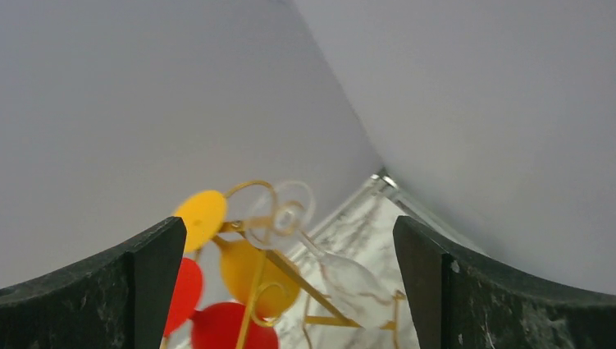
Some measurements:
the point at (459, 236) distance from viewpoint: 60.8 centimetres
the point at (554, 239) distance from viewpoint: 37.1 centimetres
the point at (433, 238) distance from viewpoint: 11.2 centimetres
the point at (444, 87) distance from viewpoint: 34.6 centimetres
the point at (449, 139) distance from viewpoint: 41.6 centimetres
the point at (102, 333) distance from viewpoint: 8.7 centimetres
